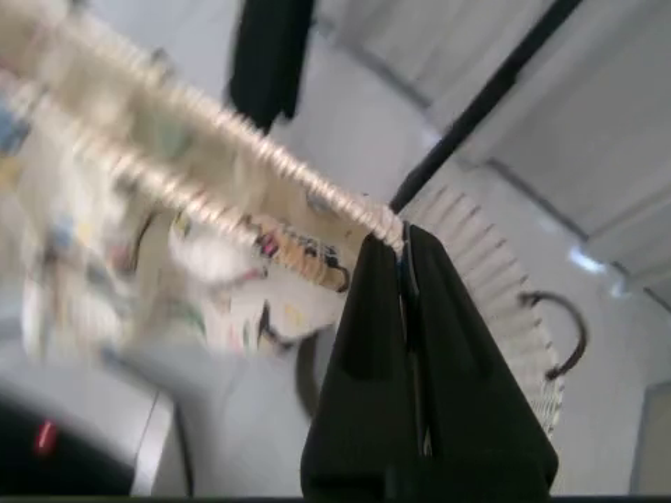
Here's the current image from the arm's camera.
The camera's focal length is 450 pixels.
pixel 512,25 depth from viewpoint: 112.1 cm.
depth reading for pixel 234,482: 92.3 cm.
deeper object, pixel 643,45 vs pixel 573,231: Pixel 573,231.
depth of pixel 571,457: 116.7 cm.
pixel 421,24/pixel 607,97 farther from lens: Pixel 421,24.
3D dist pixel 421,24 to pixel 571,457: 127.4 cm.
